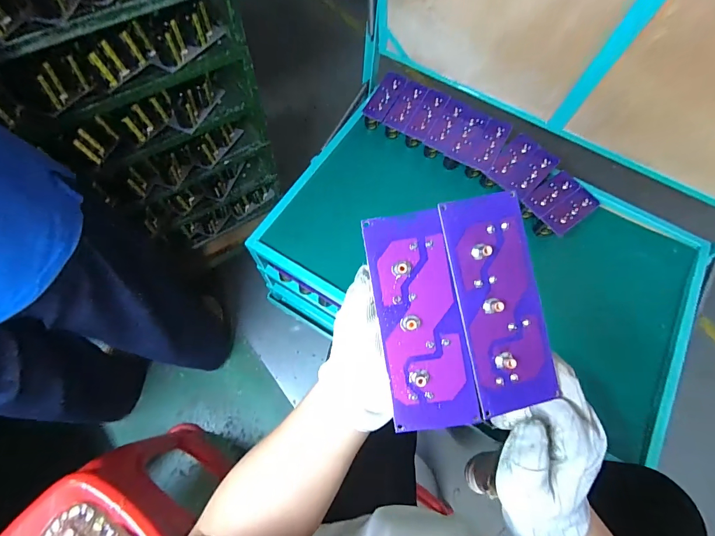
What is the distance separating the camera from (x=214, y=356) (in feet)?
3.629

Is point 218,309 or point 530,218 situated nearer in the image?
point 530,218

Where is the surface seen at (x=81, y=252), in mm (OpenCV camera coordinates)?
(-354, -20, 465)

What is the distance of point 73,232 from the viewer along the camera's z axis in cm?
44.5

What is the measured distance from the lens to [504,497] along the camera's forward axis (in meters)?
0.256

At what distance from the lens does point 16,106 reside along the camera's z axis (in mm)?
568

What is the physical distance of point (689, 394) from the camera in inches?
52.81

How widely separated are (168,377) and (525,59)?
1.201 meters

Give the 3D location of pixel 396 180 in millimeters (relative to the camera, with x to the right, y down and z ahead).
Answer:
(100, -224, 931)

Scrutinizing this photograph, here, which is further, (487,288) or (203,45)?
(203,45)

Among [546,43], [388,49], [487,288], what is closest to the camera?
[487,288]

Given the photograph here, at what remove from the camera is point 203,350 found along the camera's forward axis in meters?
1.091

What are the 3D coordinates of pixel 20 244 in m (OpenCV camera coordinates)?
(-0.366, -0.025, 0.393)

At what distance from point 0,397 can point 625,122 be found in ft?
4.016

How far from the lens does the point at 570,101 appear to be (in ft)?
2.256

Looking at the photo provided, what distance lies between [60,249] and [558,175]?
904 millimetres

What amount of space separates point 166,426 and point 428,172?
3.364ft

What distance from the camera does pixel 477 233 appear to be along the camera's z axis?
231 millimetres

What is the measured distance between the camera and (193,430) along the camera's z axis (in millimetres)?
1001

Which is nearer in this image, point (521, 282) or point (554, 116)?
point (521, 282)

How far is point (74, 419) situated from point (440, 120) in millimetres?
1092

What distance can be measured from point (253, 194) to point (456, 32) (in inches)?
26.00

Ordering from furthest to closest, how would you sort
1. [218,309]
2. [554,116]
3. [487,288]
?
[218,309]
[554,116]
[487,288]
